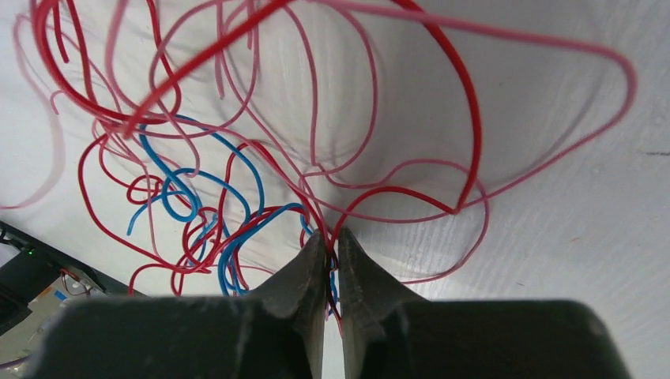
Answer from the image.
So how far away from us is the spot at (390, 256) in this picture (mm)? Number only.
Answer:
149
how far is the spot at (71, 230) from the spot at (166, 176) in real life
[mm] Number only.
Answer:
259
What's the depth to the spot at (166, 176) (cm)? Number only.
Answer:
18.4
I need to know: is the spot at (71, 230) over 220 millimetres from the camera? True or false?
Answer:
true
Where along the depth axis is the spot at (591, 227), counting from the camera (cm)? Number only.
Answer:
9.9
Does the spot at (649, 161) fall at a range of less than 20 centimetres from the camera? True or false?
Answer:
true
